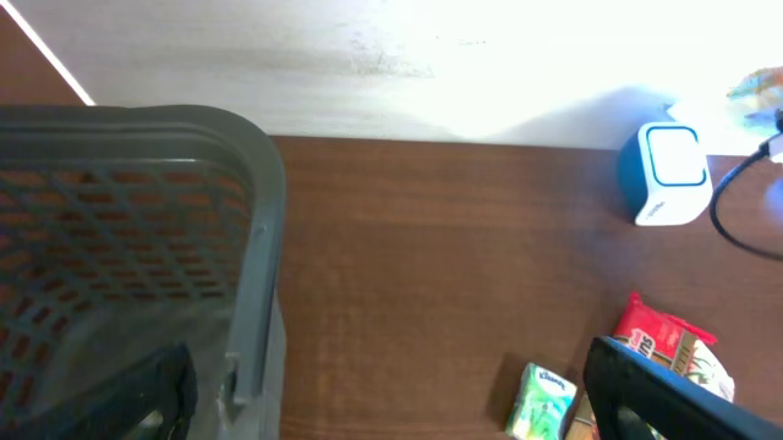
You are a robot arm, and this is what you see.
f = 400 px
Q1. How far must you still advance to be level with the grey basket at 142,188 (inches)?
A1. 7.3 in

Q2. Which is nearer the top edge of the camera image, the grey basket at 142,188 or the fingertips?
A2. The grey basket at 142,188

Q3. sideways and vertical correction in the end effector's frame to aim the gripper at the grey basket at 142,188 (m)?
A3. Left: 0.175 m and down: 0.029 m

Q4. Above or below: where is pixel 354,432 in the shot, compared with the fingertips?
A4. Below

